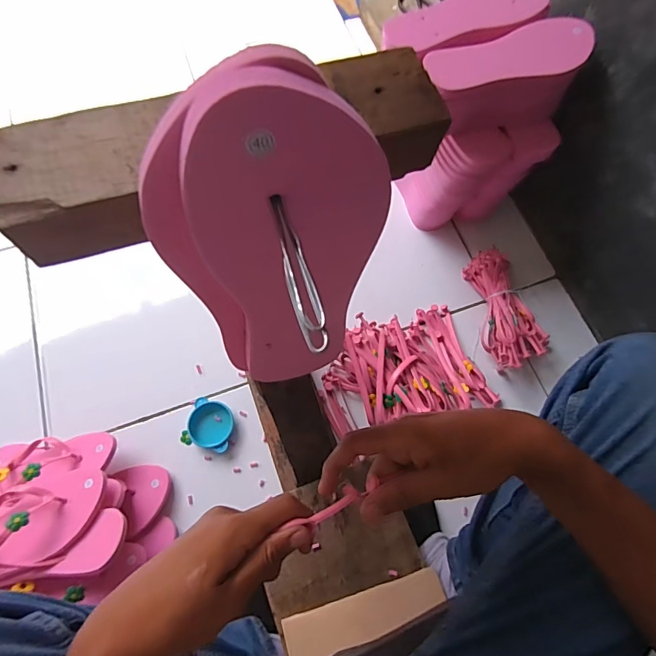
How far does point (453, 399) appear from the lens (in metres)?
0.694

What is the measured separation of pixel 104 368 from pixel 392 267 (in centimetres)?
54.9

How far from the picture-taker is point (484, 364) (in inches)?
29.76

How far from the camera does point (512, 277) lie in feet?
2.693

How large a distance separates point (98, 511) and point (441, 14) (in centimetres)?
81.0

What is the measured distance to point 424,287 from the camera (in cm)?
80.4

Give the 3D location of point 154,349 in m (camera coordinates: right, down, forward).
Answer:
(-0.325, 0.038, 0.824)

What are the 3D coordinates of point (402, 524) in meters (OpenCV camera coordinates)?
(0.097, 0.255, 0.582)

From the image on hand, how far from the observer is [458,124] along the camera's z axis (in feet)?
2.048

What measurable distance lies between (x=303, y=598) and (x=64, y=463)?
374 mm

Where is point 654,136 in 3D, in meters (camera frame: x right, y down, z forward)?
(0.434, -0.255, 0.562)

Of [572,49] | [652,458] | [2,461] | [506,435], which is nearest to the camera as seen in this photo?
[506,435]

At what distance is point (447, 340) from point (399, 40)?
1.511 feet

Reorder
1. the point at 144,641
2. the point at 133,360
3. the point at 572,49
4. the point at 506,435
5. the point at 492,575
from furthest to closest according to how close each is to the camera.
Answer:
the point at 133,360, the point at 572,49, the point at 492,575, the point at 506,435, the point at 144,641

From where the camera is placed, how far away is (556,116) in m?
0.682

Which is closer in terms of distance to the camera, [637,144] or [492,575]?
[492,575]

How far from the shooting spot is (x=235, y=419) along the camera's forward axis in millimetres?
714

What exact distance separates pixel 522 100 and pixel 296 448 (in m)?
0.578

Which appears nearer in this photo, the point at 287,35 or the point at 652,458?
the point at 652,458

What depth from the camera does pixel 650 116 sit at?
55.9 centimetres

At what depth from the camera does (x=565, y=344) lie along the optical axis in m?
0.777

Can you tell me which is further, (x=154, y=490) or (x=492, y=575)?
(x=154, y=490)

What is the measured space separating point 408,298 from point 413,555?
1.374 ft
